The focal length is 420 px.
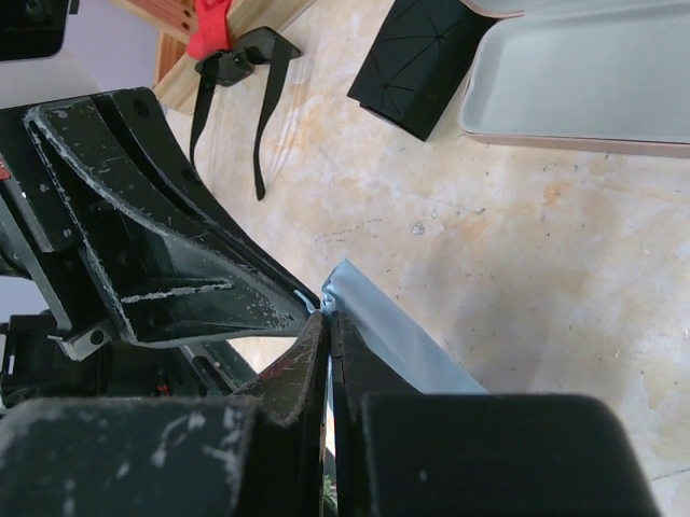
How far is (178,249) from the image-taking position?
0.541ft

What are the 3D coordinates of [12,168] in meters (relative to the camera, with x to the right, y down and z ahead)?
(-0.112, -0.032, 0.141)

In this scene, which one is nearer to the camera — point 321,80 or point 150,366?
point 321,80

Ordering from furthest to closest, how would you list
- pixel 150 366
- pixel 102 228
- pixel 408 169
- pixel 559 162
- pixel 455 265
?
pixel 150 366
pixel 408 169
pixel 455 265
pixel 559 162
pixel 102 228

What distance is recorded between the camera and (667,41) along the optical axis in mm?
194

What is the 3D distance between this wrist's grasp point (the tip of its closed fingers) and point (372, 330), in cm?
1.5

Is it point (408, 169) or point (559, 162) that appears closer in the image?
point (559, 162)

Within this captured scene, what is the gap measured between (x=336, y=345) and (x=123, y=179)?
0.340 feet

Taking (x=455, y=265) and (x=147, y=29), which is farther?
(x=147, y=29)

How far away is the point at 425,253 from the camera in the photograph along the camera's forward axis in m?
0.266

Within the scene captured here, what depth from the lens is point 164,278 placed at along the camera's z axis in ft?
0.577

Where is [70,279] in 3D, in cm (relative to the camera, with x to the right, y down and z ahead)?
(-11.0, 0.7, 16.8)

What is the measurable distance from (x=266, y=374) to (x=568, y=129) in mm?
205

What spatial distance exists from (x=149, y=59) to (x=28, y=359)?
46.8cm

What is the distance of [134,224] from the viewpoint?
167 millimetres

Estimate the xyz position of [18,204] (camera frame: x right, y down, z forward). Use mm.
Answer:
(-117, -21, 150)

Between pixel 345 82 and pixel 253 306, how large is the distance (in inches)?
9.91

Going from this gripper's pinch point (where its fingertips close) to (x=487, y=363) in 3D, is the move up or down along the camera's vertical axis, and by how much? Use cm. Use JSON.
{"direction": "down", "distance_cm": 3.4}

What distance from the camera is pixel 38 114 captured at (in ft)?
0.454

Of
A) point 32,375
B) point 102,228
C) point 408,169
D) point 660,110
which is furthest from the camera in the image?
point 32,375

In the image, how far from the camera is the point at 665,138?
7.19 inches

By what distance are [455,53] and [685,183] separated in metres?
0.141

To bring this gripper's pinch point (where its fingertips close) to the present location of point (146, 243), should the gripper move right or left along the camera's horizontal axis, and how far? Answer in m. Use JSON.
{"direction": "left", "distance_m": 0.077}

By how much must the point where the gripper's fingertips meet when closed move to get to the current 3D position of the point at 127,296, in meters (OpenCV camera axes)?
(-0.084, -0.006, 0.021)

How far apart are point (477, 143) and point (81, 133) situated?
20.5 cm

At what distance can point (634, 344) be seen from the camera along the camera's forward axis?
18.2 centimetres

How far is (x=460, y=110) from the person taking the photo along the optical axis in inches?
9.80
